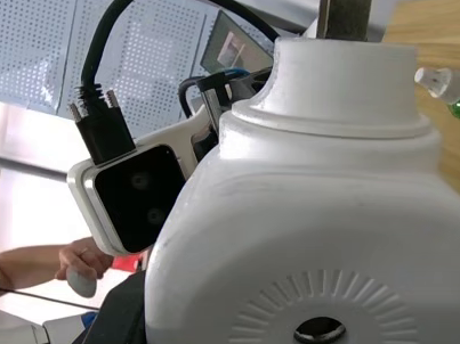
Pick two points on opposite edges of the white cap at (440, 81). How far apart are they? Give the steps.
True span ~ 2.5 cm
Endpoints: (440, 98), (441, 68)
Apparent span = sqrt((441 - 440)**2 + (98 - 68)**2) = 30 px
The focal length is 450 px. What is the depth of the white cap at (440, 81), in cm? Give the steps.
Distance = focal length * true span / apparent span = 450 * 2.5 / 30 = 37.5 cm
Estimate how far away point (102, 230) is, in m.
0.199
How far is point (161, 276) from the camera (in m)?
0.064
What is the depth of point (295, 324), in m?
0.069
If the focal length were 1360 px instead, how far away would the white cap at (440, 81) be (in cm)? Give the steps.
Distance = focal length * true span / apparent span = 1360 * 2.5 / 30 = 113.3 cm
